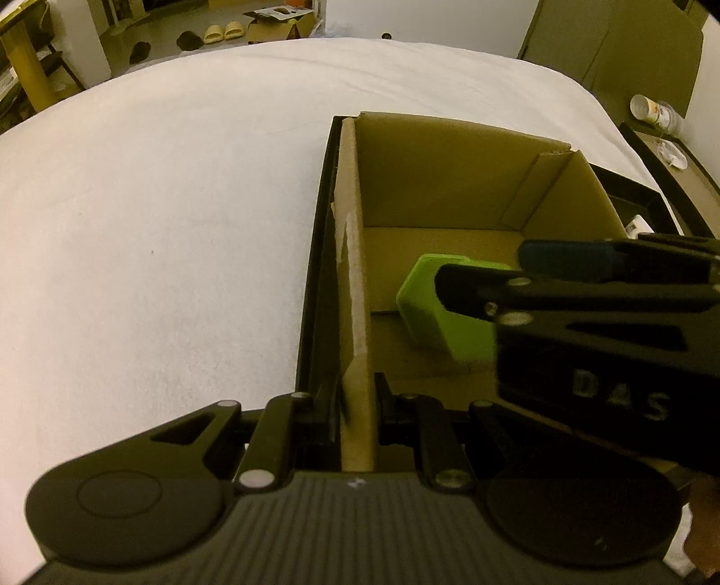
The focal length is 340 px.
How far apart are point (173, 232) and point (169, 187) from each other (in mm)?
56

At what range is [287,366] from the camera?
20.4 cm

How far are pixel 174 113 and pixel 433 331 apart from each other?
37.4 centimetres

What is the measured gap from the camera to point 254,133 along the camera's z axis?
0.964ft

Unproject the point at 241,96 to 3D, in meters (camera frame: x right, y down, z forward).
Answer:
(-0.129, -0.236, 0.323)

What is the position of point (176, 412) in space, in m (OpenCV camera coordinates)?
(-0.114, 0.072, 0.186)

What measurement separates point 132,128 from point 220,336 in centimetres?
30.8

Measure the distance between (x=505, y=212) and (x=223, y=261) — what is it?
0.690ft

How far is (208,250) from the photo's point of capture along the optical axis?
236 mm

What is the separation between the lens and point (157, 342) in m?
0.20

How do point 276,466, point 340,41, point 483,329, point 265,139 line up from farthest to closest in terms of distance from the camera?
point 340,41 > point 265,139 > point 483,329 > point 276,466

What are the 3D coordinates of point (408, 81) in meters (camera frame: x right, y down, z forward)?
(0.070, -0.274, 0.352)

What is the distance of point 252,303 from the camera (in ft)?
0.72

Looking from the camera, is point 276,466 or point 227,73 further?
point 227,73

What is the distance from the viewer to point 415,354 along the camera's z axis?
7.80 inches

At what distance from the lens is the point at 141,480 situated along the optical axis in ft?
0.16

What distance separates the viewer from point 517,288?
3.59 inches

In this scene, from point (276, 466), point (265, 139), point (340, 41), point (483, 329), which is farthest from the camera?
point (340, 41)

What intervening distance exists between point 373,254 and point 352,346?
0.12 meters

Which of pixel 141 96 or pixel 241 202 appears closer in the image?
pixel 241 202

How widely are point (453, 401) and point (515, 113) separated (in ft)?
1.22

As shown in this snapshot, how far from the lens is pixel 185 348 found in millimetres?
204

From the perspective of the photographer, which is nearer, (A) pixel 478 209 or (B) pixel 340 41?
(A) pixel 478 209
